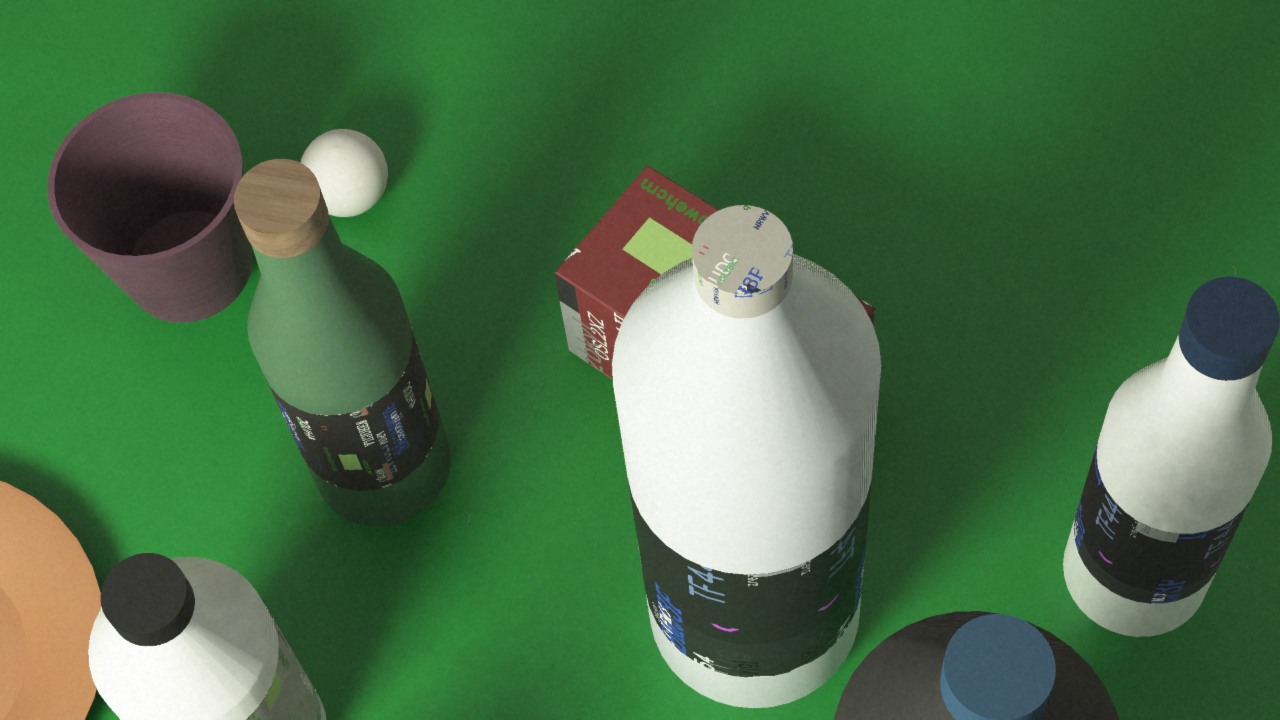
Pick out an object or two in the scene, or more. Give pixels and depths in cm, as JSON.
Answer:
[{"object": "bottle", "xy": [193, 646], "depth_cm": 81.0}, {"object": "cup", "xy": [156, 203], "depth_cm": 104.4}]

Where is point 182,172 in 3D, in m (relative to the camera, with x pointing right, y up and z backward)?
(-0.206, 0.084, -1.031)

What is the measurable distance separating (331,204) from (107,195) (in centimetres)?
9.9

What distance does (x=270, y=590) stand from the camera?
0.97 meters

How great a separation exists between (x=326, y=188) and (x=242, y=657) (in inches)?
10.58

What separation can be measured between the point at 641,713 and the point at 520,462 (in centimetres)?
12.5

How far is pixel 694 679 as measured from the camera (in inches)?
36.66

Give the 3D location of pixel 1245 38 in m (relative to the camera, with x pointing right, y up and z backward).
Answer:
(0.282, 0.150, -1.068)

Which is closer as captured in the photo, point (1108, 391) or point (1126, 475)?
point (1126, 475)

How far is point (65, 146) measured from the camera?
0.98m

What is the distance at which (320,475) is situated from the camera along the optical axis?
0.95 metres

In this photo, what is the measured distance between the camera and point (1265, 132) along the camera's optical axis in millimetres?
1045

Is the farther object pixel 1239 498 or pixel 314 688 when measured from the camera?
pixel 314 688

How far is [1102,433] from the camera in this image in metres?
0.84

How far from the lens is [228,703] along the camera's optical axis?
0.83 metres

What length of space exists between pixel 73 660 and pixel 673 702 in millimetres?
249

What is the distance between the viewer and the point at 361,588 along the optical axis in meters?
0.97
